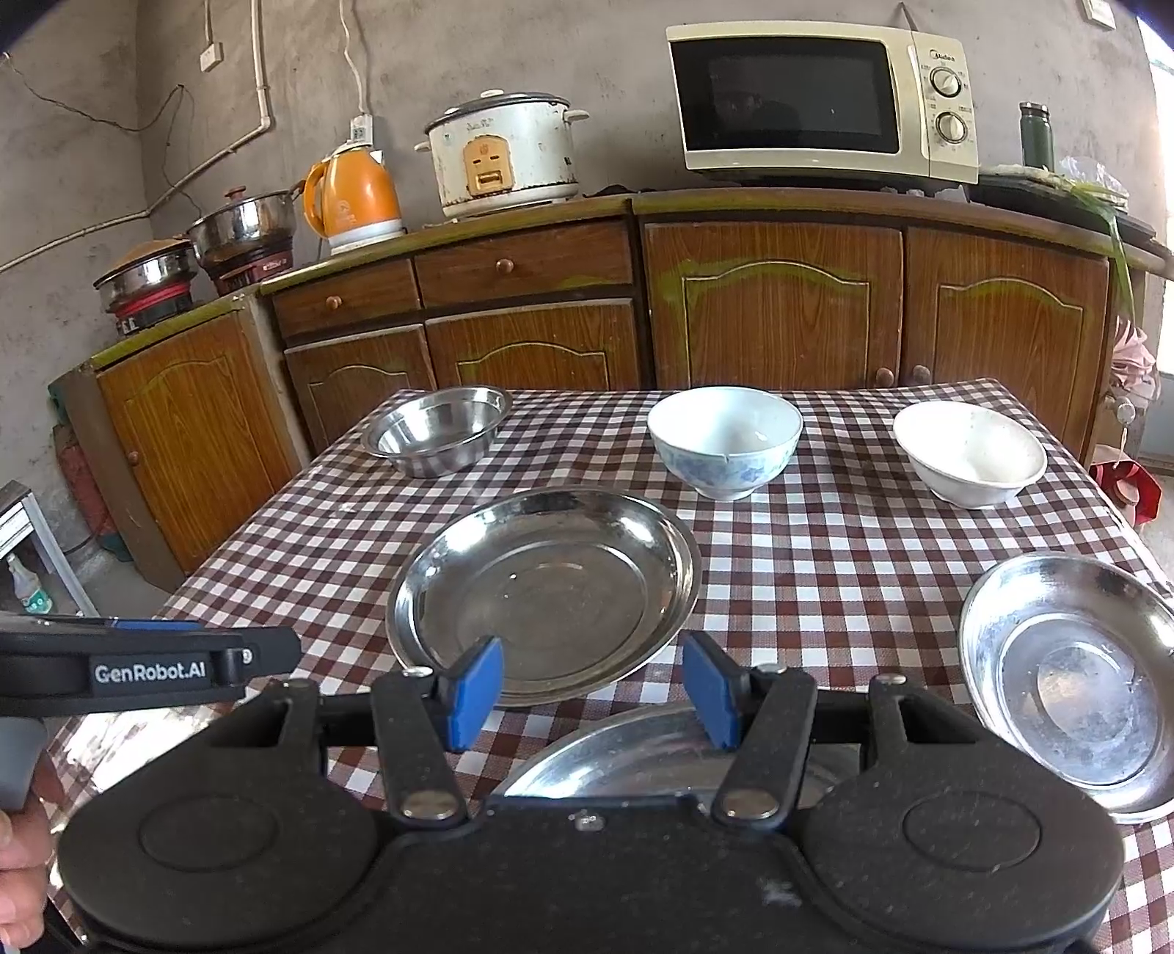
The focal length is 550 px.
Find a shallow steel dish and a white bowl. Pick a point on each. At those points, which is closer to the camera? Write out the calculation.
Shallow steel dish: pixel (585, 581), depth ≈ 38.5 cm
White bowl: pixel (698, 425), depth ≈ 47.9 cm
Comparison: 38.5 < 47.9
Closer to the camera: shallow steel dish
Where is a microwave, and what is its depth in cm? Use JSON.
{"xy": [772, 97], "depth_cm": 58.1}
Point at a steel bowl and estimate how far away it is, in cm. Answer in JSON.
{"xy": [442, 419], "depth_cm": 60.0}
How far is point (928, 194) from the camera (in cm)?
63.4
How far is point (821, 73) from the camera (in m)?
0.533
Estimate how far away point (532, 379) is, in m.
0.874
